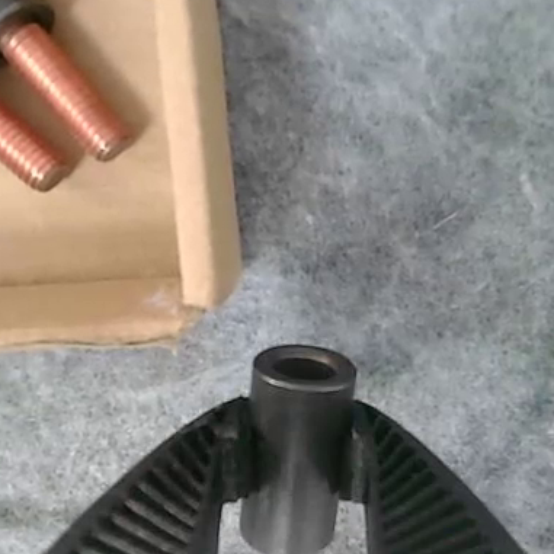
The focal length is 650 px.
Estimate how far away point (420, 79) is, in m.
0.14
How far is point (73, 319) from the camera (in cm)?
11.8
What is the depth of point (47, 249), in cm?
14.8
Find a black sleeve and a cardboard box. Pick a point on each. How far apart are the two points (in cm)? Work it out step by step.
Black sleeve: pixel (298, 439), depth ~ 11.6 cm
Cardboard box: pixel (197, 141), depth ~ 10.9 cm
Difference across the image ~ 5.3 cm
Depth difference = 11.6 - 10.9 = 0.7 cm
Straight-line distance = sqrt(difference across the image**2 + depth difference**2) = sqrt(5.3**2 + 0.7**2) = 5.3 cm
